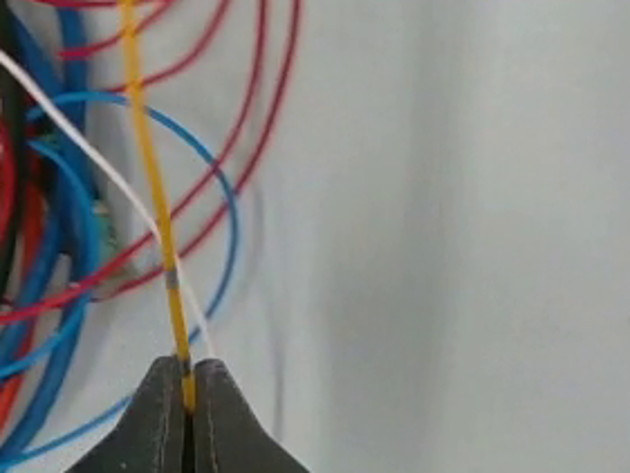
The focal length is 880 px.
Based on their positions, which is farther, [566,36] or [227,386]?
[566,36]

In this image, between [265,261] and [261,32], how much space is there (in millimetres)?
56

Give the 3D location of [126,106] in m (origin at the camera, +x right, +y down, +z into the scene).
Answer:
(-0.049, -0.034, 0.226)

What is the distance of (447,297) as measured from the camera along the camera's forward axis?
209mm

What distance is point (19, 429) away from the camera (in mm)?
221

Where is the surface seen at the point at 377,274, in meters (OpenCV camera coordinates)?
(0.014, 0.009, 0.213)

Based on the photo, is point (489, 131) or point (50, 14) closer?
point (489, 131)

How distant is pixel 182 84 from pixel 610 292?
0.370 feet

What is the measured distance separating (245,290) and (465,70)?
0.241 ft

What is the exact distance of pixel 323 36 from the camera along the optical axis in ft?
0.705

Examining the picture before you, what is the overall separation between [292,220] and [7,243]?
70mm

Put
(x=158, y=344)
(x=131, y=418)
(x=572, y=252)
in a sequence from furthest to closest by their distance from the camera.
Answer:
1. (x=158, y=344)
2. (x=572, y=252)
3. (x=131, y=418)

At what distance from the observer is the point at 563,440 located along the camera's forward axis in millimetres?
204

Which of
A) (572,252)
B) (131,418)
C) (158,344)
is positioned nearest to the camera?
(131,418)

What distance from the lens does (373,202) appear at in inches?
8.37

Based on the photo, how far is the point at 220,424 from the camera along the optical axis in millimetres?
106

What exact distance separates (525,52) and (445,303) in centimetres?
5.9

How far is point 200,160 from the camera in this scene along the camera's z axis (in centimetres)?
22.2

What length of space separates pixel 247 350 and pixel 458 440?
0.055 meters

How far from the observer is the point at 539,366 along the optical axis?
0.205 metres

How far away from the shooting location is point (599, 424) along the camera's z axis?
202mm

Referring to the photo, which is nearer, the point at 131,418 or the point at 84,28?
the point at 131,418

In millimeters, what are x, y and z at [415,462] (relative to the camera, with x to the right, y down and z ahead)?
(24, 54, 211)
